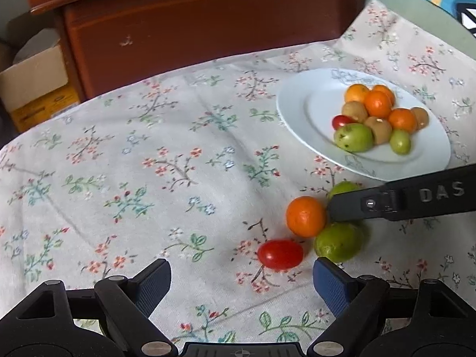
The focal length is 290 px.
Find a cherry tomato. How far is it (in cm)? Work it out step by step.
Location: (280, 254)
Edge pixels: (257, 257), (304, 252)
Size in the image = sqrt((304 - 257)**2 + (257 - 252)**2) = 47 px
Physical size ~ 3.2 cm
Depth = focal length * physical size / size in the image = 290 * 3.2 / 47 = 19.7 cm
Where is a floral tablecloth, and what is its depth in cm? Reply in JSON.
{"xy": [124, 177], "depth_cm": 25.0}
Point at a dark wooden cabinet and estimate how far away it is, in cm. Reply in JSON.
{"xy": [203, 19], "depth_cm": 31.4}
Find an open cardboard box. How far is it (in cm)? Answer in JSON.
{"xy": [34, 82], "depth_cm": 35.0}
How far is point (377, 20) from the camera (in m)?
0.36
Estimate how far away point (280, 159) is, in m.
0.27
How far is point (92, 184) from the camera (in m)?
0.24
